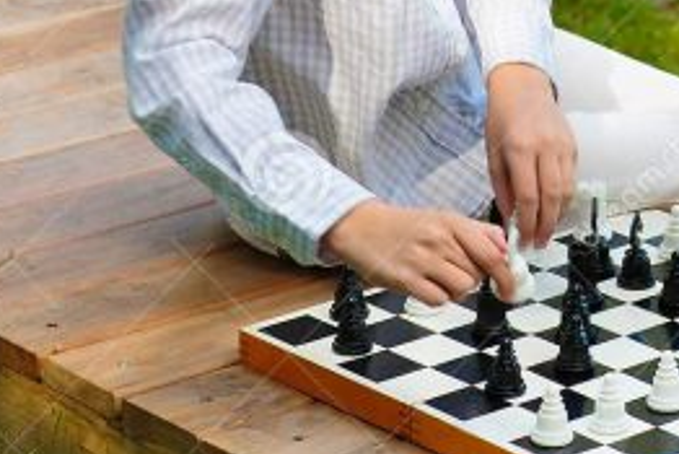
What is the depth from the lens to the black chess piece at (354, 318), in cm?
362.5
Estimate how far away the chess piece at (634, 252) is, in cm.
389.1
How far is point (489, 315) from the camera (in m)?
3.652
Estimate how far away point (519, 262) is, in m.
3.799
